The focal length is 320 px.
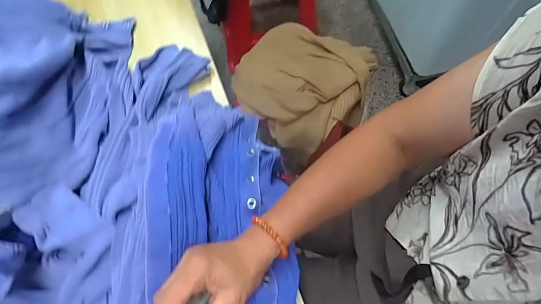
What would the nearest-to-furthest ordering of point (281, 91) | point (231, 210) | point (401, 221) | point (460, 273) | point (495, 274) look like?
point (495, 274) → point (460, 273) → point (231, 210) → point (401, 221) → point (281, 91)

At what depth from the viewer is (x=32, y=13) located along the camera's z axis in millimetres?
440

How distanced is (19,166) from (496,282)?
0.49m

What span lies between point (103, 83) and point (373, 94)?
1057 mm

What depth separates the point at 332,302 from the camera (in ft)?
1.41

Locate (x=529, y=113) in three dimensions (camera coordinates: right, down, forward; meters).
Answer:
(0.193, -0.029, 0.236)

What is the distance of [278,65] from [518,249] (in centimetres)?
61.5

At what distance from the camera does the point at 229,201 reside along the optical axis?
1.313 ft

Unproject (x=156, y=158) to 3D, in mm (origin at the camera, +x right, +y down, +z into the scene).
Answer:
(-137, 8, 381)

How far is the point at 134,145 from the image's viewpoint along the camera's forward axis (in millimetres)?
433

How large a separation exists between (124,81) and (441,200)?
47.1 cm

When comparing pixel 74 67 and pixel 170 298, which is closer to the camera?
pixel 170 298

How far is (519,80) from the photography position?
0.24 m

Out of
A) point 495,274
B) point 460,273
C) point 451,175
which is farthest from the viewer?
point 451,175

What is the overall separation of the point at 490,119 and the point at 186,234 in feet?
1.03

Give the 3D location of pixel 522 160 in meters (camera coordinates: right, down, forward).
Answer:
(0.193, 0.007, 0.242)

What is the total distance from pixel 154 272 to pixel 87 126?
0.23 metres

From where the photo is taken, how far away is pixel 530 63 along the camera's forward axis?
231 millimetres

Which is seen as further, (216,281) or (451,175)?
(451,175)

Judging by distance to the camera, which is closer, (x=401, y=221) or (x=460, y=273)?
(x=460, y=273)

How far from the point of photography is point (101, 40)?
51.7 centimetres

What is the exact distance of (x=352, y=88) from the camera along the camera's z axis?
76.4cm

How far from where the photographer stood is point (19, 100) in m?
0.37
